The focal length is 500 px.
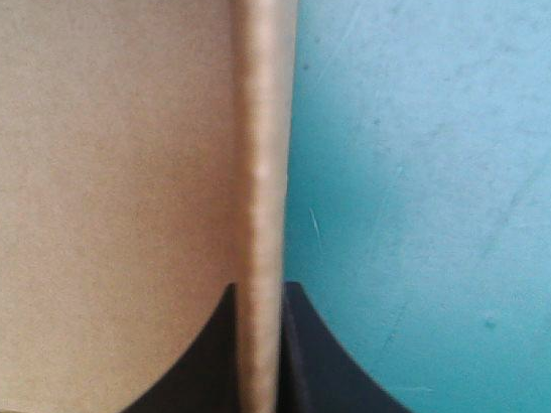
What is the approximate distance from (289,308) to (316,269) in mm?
90

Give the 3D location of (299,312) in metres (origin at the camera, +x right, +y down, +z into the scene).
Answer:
(0.005, 0.022, 0.103)

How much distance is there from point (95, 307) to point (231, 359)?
11.9cm

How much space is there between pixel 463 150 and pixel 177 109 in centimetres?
10.1

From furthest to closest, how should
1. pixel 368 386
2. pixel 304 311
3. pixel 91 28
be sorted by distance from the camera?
pixel 91 28, pixel 304 311, pixel 368 386

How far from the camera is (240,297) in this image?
4.32 inches

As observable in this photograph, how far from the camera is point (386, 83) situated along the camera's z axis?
0.174 metres

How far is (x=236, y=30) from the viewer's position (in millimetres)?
158

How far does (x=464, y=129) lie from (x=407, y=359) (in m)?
0.091

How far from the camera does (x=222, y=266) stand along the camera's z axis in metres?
0.180

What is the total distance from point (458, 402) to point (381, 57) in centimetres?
13.7

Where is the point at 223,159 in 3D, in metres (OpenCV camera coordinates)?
(-0.018, -0.016, 0.170)

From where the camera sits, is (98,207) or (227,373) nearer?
(227,373)

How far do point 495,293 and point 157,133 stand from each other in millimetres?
137

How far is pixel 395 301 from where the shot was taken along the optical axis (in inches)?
7.68

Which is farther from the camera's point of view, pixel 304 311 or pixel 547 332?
pixel 547 332

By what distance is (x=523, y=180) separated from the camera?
180mm

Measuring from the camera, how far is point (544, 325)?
0.634 feet

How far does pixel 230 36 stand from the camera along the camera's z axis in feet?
0.521

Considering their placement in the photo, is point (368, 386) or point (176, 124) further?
point (176, 124)

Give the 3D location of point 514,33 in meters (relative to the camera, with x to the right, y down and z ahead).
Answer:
(0.079, -0.057, 0.167)

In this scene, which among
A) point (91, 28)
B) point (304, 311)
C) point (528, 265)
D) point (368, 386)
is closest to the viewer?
point (368, 386)

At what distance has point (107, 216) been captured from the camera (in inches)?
6.99
